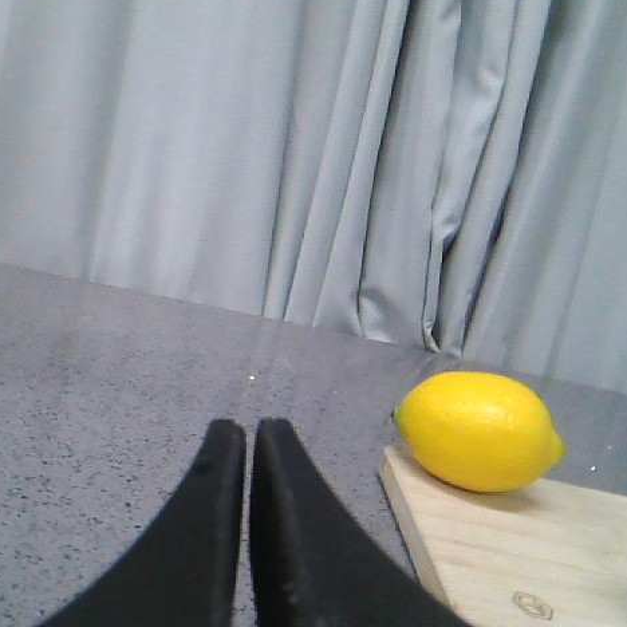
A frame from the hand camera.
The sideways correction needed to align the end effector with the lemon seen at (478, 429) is 126 millimetres to the right.
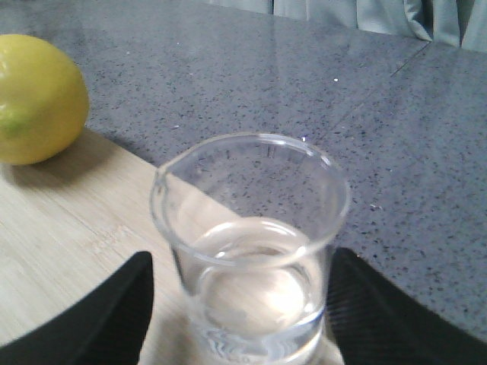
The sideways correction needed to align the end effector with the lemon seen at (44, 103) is 92 millimetres to the left.
